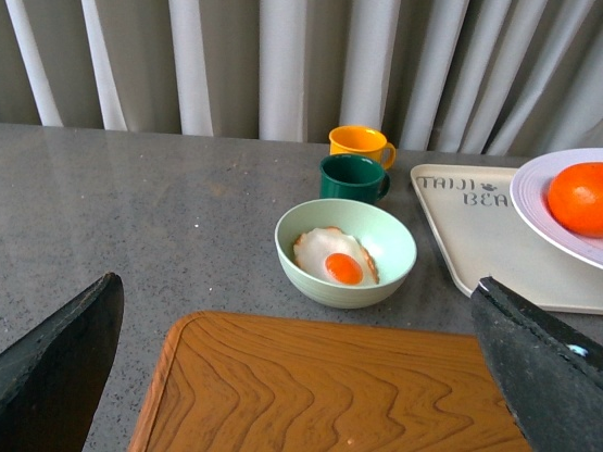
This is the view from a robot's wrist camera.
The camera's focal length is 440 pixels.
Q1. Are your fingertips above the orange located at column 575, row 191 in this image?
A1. no

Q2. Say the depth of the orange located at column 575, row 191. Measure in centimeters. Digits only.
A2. 41.2

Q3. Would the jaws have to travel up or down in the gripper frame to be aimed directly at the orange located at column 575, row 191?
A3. down

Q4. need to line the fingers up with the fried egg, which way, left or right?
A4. right

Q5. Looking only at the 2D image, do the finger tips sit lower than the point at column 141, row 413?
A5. no

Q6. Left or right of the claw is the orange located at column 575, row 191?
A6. right

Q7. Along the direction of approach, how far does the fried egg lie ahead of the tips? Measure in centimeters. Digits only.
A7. 26.0

